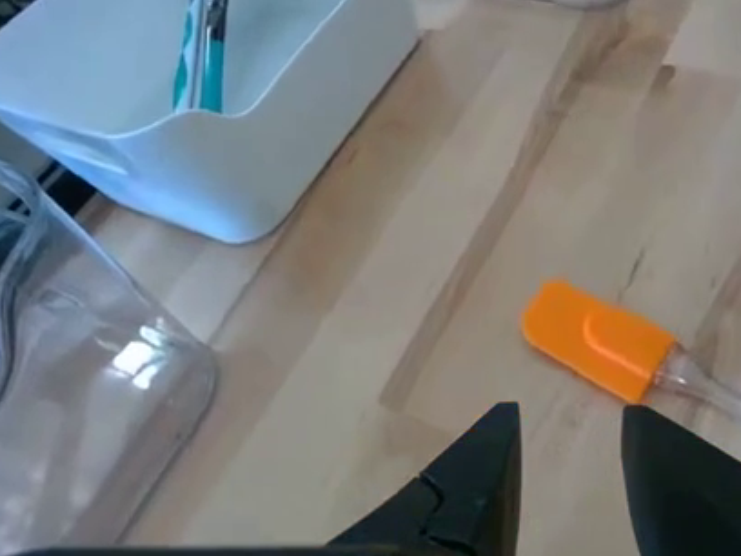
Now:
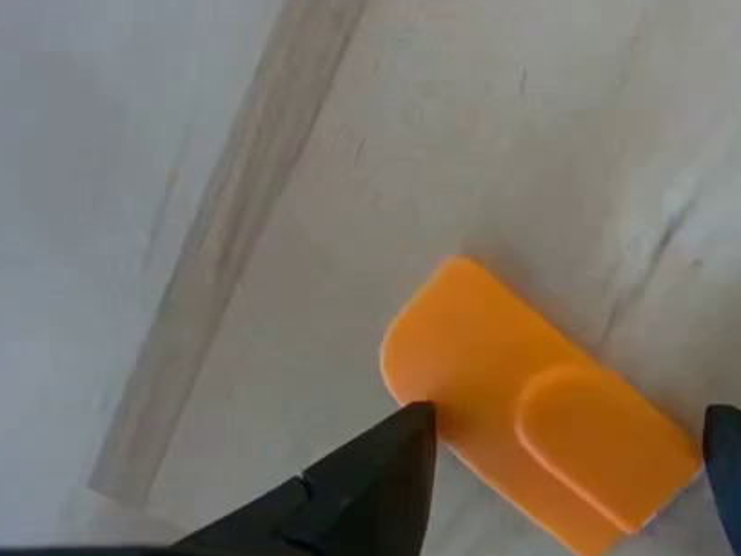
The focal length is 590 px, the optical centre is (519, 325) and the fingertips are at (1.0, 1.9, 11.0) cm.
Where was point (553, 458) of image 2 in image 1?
[603, 346]
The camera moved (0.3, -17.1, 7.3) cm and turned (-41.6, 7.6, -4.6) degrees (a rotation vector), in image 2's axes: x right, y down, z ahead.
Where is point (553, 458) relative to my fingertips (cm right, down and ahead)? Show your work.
Match in image 1: (603, 346)
Lens distortion: small
Corrected for the turn = (603, 346) rotated by (41.6, -7.6, 4.6) degrees = (552, -153)
Shift in y = -153 - 458 = -611 px
Pixels from centre = -153 - 325 = -478 px
Depth = (focal length * move down - pixels from centre * move ahead) / shift = (590 * (-17.1) - (-478) * 7.3) / (-611) = (-10089 - (-3489.4)) / (-611) = -6599.6 / (-611) = 10.8 cm
Right of the camera = (x - centre x) * depth / focal length = (553 - 519) * 10.8 / 590 = 0.6 cm
Down from the camera = (y - centre y) * depth / focal length = (458 - 325) * 10.8 / 590 = 2.4 cm
From the fingertips = (right, down, depth) - fingertips = (0.6, 2.4, 10.8) - (1.0, 1.9, 11.0) = (-0.4, 0.5, -0.2) cm
Is that point where the fingertips would close? yes
